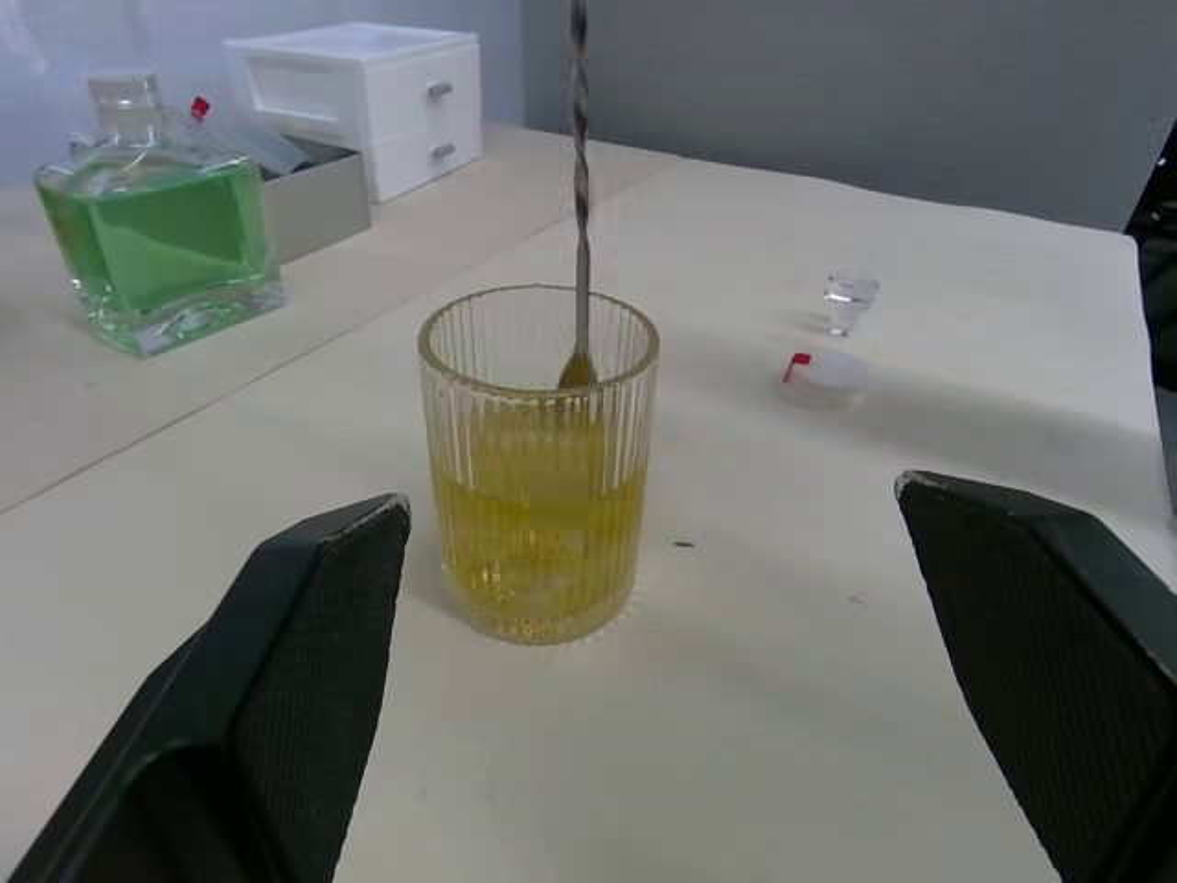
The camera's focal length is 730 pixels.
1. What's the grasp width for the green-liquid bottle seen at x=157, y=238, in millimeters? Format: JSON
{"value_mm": 106}
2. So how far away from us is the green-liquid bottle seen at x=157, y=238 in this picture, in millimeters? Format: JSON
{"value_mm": 360}
